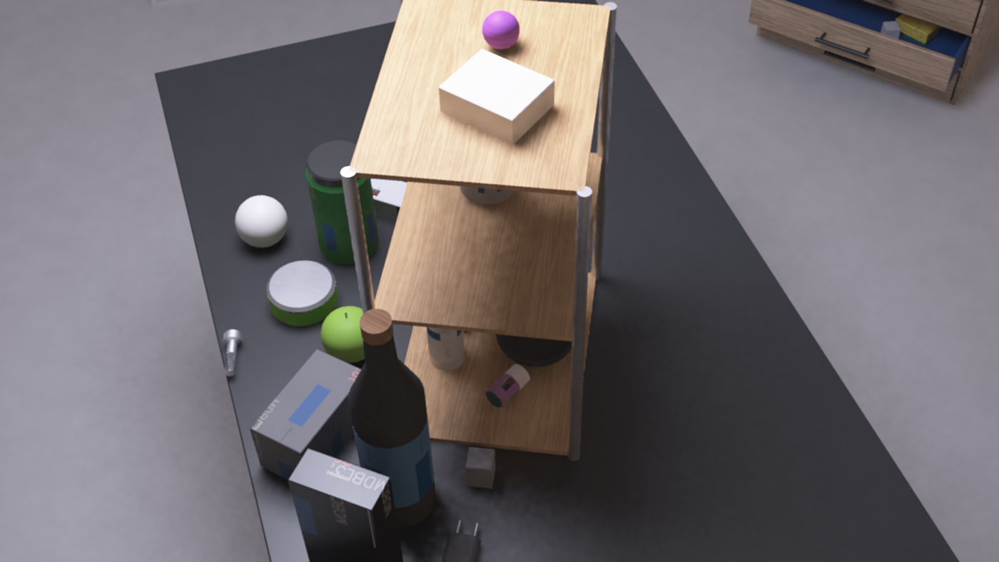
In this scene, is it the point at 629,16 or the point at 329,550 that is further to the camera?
the point at 629,16

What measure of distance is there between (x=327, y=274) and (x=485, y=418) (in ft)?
0.92

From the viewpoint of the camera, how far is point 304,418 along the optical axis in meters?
1.38

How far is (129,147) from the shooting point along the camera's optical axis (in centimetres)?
295.6

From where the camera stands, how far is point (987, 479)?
2.30 meters

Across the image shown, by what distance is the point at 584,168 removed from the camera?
3.727 ft

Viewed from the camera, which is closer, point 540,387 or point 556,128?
point 556,128

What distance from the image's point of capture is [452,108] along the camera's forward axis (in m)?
1.18

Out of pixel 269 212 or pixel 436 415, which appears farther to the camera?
pixel 269 212

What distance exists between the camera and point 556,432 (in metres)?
1.44

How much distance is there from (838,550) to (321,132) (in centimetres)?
91.1

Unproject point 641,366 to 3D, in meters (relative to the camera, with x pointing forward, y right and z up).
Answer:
(1.507, 0.168, -0.101)

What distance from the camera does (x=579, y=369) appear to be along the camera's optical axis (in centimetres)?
129.5

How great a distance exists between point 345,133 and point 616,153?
38.3 centimetres

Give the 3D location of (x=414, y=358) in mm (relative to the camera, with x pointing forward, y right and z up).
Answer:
(1514, -102, -92)

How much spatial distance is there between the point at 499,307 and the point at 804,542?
412mm

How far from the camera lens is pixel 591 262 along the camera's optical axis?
1621 millimetres
